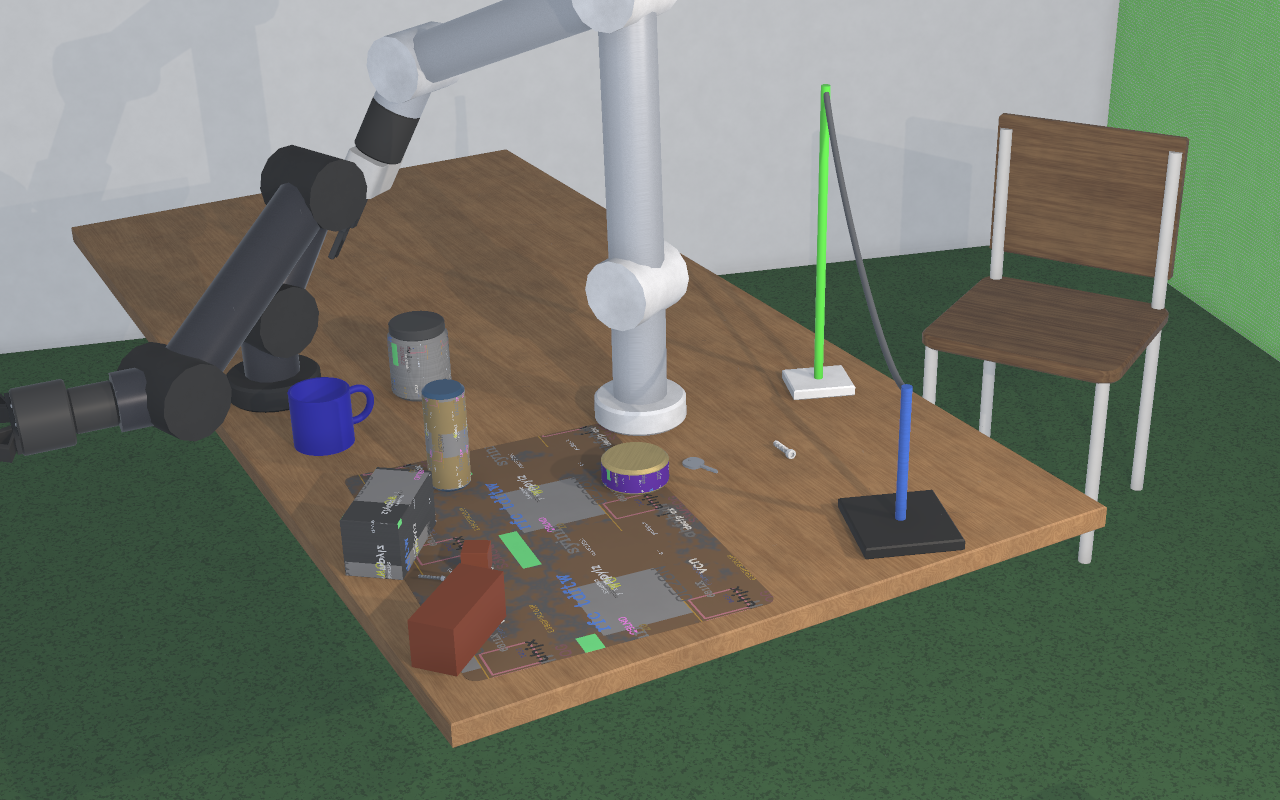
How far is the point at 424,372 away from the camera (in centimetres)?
234.6

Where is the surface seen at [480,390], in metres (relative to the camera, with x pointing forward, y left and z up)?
(2.398, 0.224, 0.013)

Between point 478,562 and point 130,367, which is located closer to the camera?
point 478,562

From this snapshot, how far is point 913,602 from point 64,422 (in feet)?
6.663

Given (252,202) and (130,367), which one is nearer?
(130,367)

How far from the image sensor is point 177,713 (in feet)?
10.802

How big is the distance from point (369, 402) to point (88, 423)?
0.369 metres

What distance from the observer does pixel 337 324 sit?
8.614ft

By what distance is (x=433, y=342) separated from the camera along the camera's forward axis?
233.6 centimetres

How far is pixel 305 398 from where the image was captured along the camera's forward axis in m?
2.266

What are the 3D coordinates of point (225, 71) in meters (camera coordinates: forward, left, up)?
(4.700, 1.141, 0.904)

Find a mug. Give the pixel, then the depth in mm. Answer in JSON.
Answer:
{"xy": [325, 415], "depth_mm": 2205}

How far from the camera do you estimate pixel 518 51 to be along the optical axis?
7.304 feet

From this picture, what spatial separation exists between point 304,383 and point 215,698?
1294 millimetres

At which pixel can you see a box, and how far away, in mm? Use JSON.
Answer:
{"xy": [388, 523], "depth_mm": 1913}

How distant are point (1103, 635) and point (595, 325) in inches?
57.22

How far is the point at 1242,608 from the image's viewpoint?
11.623 feet

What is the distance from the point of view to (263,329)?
2.287 meters

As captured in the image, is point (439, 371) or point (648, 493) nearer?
point (648, 493)
